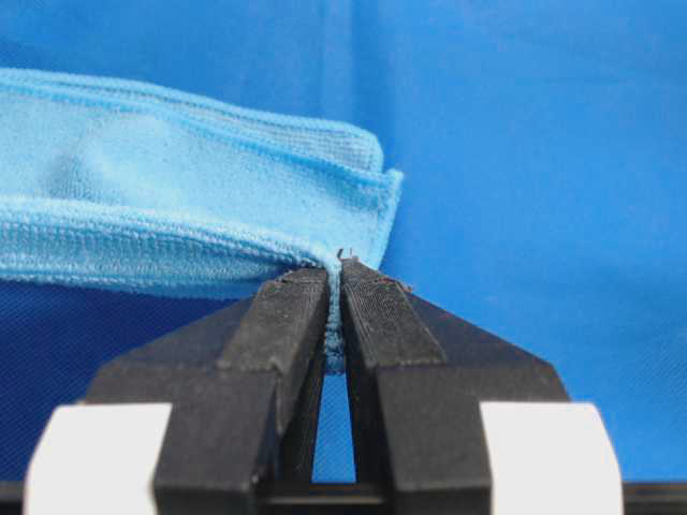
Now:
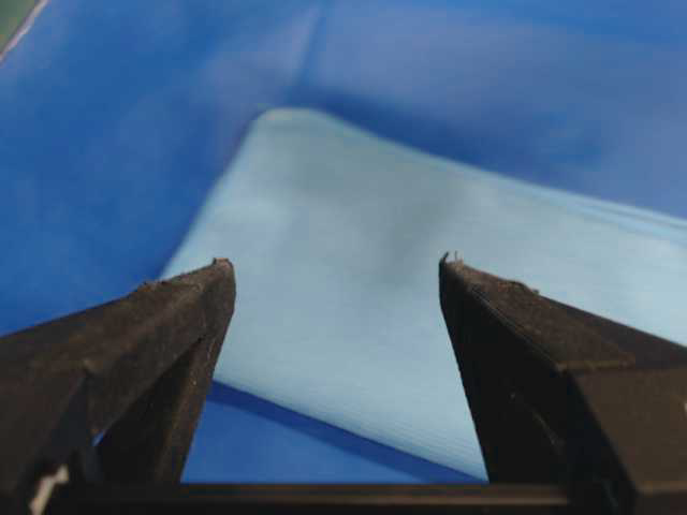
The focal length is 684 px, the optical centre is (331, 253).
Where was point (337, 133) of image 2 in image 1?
out of view
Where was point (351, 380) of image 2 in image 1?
out of view
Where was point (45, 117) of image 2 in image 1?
out of view
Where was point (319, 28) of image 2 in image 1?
out of view
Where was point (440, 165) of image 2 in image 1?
out of view
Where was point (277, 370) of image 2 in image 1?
out of view
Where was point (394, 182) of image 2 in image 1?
out of view
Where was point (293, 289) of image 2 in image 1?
out of view
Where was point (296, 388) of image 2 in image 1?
out of view
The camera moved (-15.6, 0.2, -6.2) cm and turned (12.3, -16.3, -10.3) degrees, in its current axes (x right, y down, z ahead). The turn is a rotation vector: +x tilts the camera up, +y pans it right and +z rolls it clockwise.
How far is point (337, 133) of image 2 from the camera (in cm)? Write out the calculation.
Same point in image 1: out of view, so can't triangulate
Estimated depth ~ 34.0 cm
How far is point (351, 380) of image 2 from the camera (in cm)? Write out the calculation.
Same point in image 1: out of view, so can't triangulate
Estimated depth ~ 27.2 cm
